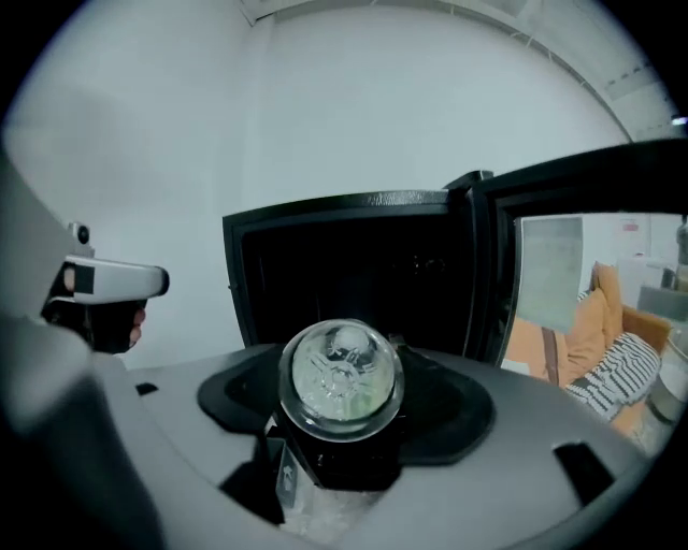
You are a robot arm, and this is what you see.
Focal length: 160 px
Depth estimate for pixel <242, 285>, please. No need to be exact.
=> Maybe 0.23 m.
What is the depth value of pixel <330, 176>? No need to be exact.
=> Close to 0.51 m.
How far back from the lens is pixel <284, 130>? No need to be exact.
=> That's 0.49 m.
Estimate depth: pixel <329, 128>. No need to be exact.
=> Depth: 0.48 m.
